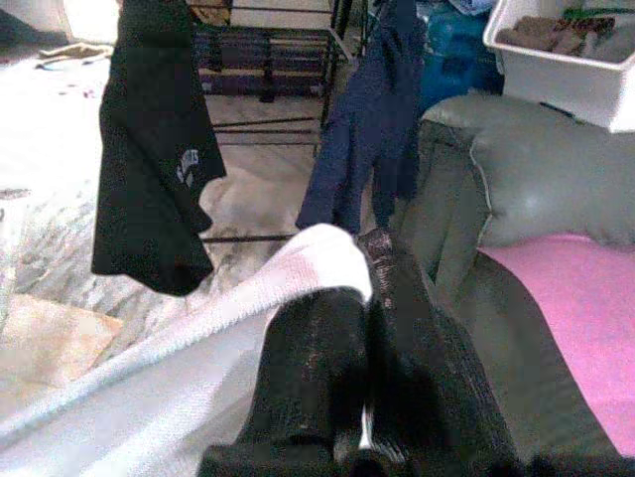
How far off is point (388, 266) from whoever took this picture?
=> Around 7.2 cm.
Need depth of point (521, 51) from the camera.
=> Around 84.5 cm.
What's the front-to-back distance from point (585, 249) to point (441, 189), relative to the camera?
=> Around 25.9 cm.
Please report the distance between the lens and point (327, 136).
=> Around 56.5 cm.
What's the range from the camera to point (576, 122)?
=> Around 80.0 cm.
